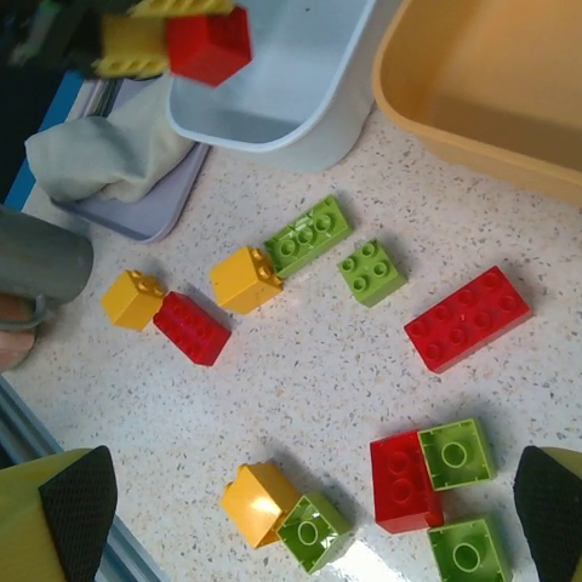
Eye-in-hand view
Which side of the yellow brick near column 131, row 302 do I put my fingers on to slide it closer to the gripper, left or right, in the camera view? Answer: Left.
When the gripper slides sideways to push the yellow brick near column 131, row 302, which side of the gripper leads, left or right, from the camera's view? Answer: Left.
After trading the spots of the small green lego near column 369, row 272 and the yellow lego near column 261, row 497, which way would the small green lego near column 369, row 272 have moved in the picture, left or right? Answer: Left.
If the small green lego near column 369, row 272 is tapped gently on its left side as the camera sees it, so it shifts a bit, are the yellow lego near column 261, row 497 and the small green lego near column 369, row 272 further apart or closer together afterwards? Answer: Further apart.
